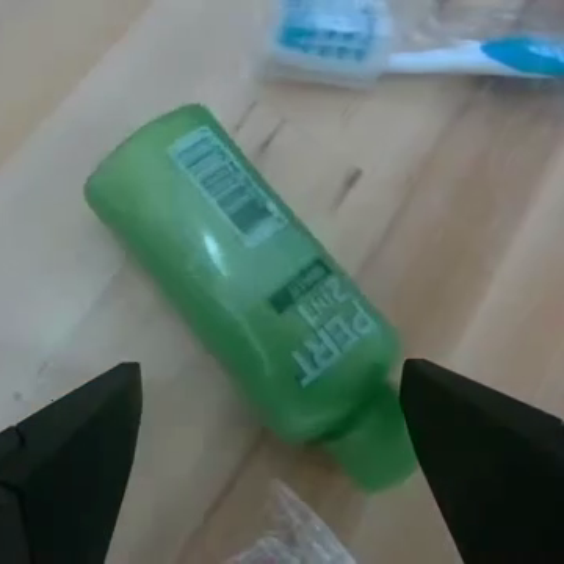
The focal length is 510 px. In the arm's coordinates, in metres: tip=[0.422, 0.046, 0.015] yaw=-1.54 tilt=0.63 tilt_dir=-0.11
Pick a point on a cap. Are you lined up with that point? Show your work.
Cap: at (373, 447)
Where the gripper would land if lowered straight down: (278, 375)
Offset right in the picture: about 0.024 m
Offset up in the picture: about -0.016 m
Picture right, in the arm's axes = (cos(yaw), sin(yaw)) = (cos(-1.54), sin(-1.54)) = (0.031, -1.000)
Picture up, in the arm's axes = (-sin(yaw), cos(yaw)) = (1.000, 0.031)
Move = offset right * picture right + offset up * picture up = 0.024 * (0.031, -1.000) + (-0.016) * (1.000, 0.031) = (-0.015, -0.024) m
Target = tip + move = (0.422, 0.046) + (-0.015, -0.024) = (0.407, 0.022) m
Distance to move = sqrt((-0.015)^2 + (-0.024)^2) = 0.028 m
Lined up (within 0.02 m)? 0.028 >= 0.02, so no
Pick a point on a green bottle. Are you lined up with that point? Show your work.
Green bottle: at (271, 304)
Where the gripper would land if lowered straight down: (278, 375)
Offset right in the picture: about -0.002 m
Offset up in the picture: about 0.014 m
Picture right, in the arm's axes = (cos(yaw), sin(yaw)) = (cos(-1.54), sin(-1.54)) = (0.031, -1.000)
Picture up, in the arm's axes = (-sin(yaw), cos(yaw)) = (1.000, 0.031)
Move = offset right * picture right + offset up * picture up = -0.002 * (0.031, -1.000) + 0.014 * (1.000, 0.031) = (0.014, 0.002) m
Target = tip + move = (0.422, 0.046) + (0.014, 0.002) = (0.436, 0.048) m
Distance to move = sqrt(0.014^2 + 0.002^2) = 0.014 m
Lined up (within 0.02 m)? 0.014 < 0.02, so yes
